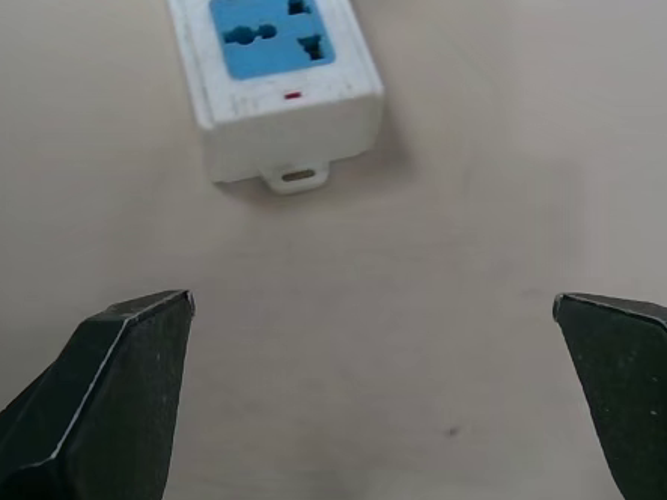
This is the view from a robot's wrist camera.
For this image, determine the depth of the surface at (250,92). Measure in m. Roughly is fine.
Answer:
0.17 m
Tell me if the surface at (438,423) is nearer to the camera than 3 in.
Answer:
nope
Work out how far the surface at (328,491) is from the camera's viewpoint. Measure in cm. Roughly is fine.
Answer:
15 cm
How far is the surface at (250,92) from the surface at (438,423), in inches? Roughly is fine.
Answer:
4 in
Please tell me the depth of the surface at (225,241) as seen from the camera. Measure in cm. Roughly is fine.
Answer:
18 cm
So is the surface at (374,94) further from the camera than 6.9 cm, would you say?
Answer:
yep
